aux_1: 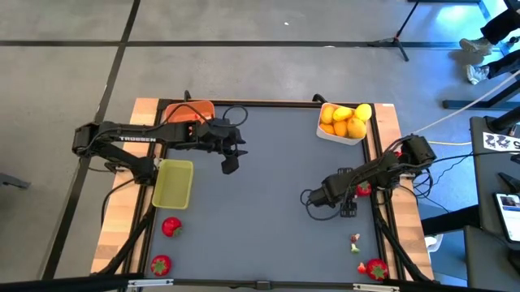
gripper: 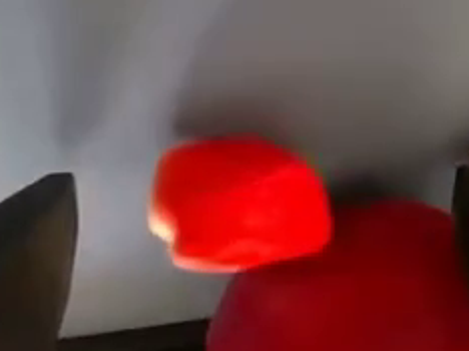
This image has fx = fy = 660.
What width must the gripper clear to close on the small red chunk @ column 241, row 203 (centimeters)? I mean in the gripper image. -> 2.9
